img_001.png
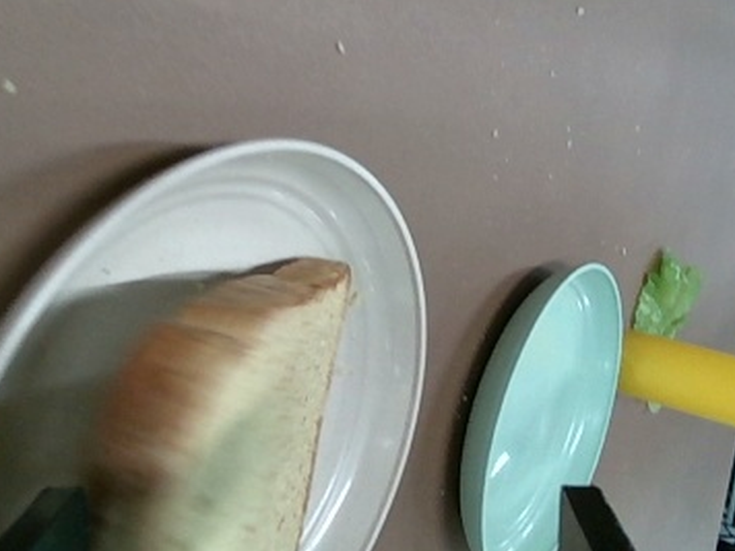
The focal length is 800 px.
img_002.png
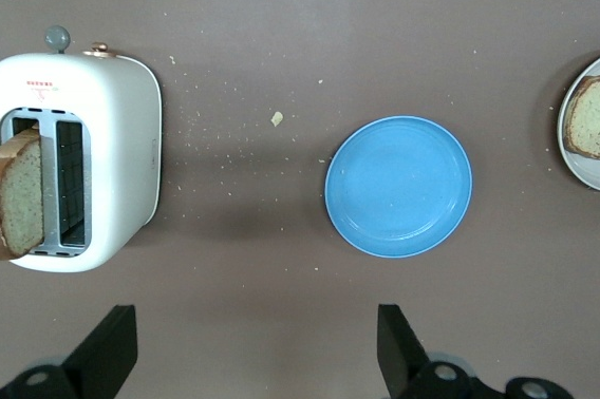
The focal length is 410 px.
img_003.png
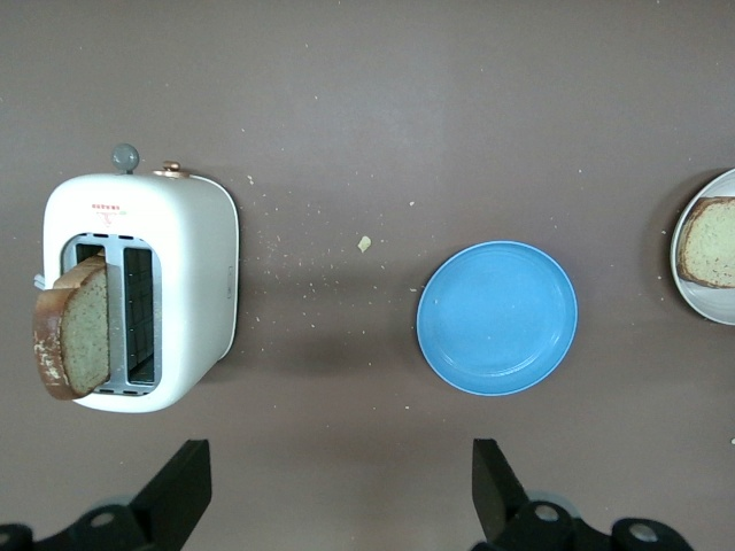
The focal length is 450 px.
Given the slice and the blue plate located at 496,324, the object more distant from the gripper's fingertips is the blue plate.
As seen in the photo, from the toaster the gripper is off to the right.
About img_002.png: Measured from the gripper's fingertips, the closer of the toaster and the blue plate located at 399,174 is the toaster.
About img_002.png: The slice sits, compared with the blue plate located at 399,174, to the left in the photo.
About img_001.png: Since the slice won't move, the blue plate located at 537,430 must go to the left in the image to meet it.
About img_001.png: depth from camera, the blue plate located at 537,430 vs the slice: farther
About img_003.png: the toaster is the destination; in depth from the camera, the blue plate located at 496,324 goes closer
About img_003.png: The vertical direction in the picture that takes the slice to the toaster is up.
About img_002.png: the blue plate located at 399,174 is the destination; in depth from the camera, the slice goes farther
